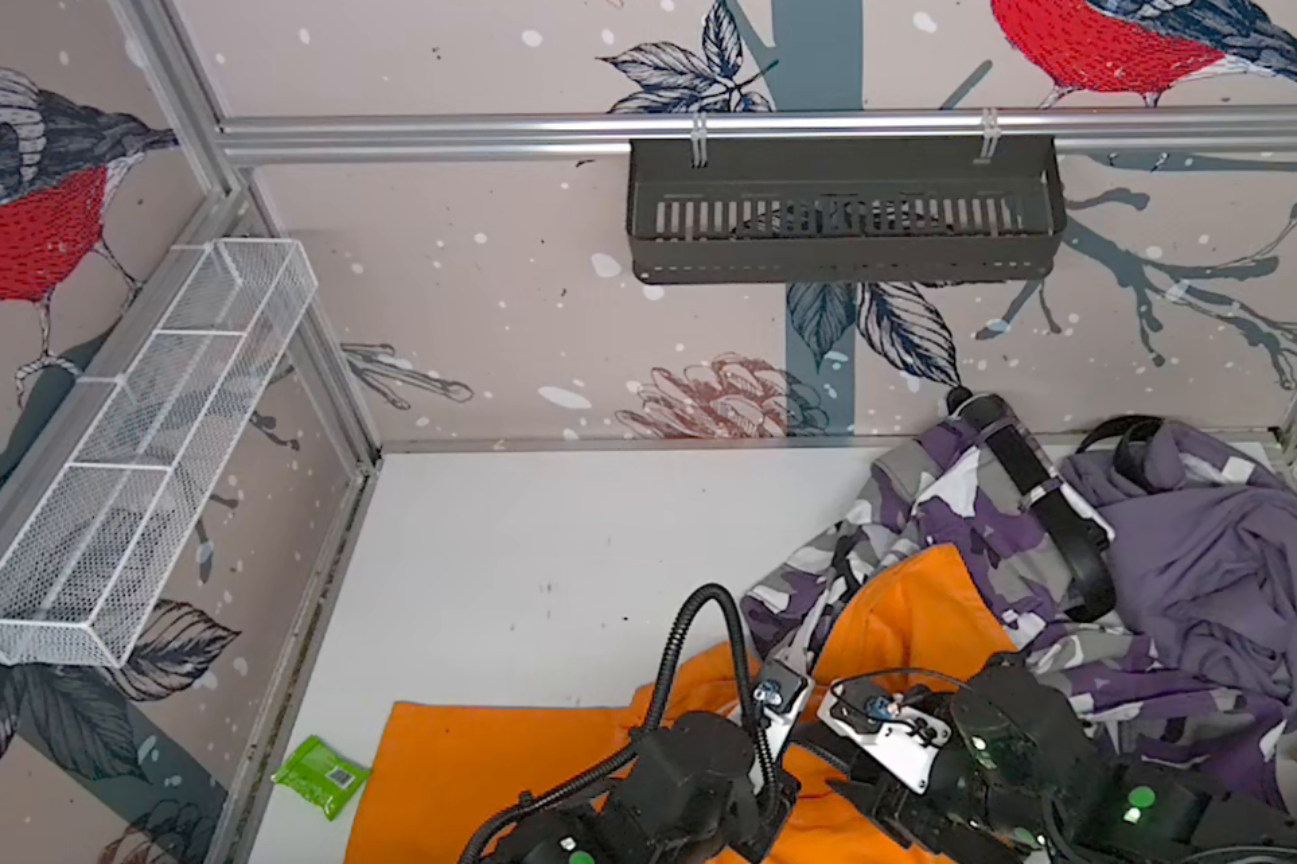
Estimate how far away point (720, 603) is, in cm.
63.2
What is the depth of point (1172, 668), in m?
1.001
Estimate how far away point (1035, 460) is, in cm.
104.0
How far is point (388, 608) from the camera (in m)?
1.076
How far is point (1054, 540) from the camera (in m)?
0.994
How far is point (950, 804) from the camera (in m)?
0.675
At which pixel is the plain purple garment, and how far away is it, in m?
(1230, 579), 1.013 m
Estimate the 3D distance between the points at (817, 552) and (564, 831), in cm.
57.0
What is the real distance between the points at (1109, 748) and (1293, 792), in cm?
17.0
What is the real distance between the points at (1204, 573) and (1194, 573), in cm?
1.2
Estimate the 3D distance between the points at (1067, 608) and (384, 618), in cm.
73.7
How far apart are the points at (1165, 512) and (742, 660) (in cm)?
57.0
